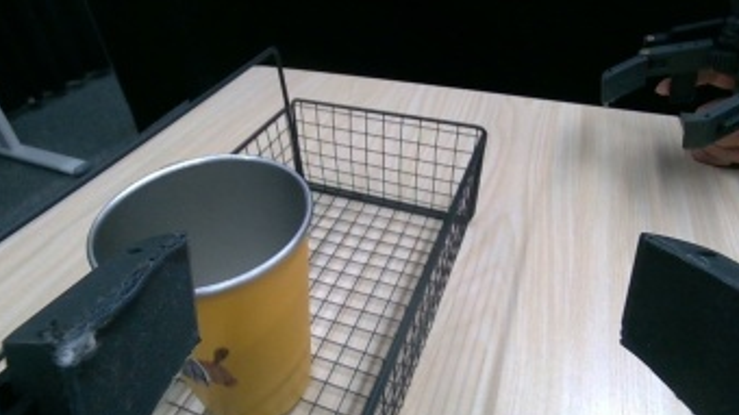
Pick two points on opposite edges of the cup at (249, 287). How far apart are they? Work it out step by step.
Physical span ~ 11.4 cm
Opposite edges: (157, 172), (310, 364)
Span in the image = sqrt((310 - 157)**2 + (364 - 172)**2) = 246 px
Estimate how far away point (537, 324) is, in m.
0.277
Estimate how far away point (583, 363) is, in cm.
25.5
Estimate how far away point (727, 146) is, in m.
0.377
